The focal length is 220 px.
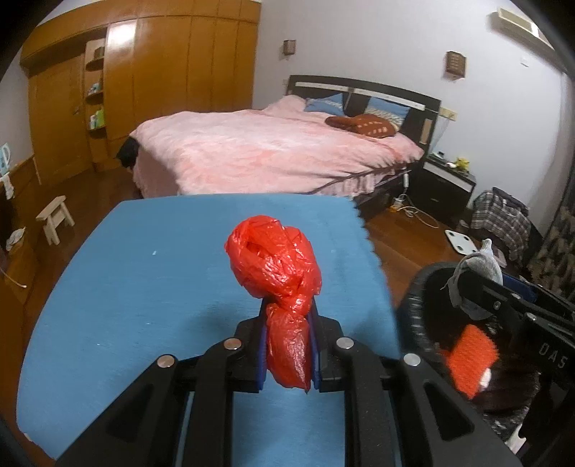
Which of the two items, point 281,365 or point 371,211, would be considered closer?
point 281,365

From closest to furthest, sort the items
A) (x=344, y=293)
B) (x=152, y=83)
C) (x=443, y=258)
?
1. (x=344, y=293)
2. (x=443, y=258)
3. (x=152, y=83)

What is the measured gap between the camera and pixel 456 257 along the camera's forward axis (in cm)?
120.1

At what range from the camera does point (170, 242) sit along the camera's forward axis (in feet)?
1.140

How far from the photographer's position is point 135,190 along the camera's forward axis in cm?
159.6

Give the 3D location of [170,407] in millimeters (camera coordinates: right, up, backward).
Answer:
(-36, -49, -46)

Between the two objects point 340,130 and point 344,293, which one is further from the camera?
point 340,130

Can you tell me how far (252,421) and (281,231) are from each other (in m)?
0.182

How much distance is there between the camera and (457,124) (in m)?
1.331

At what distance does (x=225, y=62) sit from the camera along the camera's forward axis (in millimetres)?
2311

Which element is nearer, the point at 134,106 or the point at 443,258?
the point at 443,258

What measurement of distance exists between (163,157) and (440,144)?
2.173m

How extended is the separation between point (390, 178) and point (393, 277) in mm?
702

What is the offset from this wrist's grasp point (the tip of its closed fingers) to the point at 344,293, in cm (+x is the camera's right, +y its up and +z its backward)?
(8.0, -3.3, -16.7)

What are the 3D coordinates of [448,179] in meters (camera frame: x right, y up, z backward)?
(1.294, 0.522, -1.366)

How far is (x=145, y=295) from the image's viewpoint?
0.257 metres

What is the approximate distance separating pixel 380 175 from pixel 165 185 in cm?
116.6

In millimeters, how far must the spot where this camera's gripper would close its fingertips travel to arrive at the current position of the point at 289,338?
42

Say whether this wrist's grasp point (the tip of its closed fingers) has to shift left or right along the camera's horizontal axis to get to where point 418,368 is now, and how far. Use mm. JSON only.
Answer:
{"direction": "right", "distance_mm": 46}

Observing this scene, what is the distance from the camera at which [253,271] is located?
3.90 inches

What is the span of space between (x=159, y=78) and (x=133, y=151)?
1638 mm

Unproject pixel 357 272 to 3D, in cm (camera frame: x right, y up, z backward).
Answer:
(10.8, -4.3, -33.1)

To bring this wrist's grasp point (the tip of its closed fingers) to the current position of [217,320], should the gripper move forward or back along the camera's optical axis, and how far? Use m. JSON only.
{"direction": "forward", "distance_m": 0.117}

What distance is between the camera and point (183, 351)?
20.7 cm

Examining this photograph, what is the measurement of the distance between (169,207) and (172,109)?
9.337 ft

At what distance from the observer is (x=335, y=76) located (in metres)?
1.965

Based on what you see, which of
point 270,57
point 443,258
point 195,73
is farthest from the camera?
point 270,57
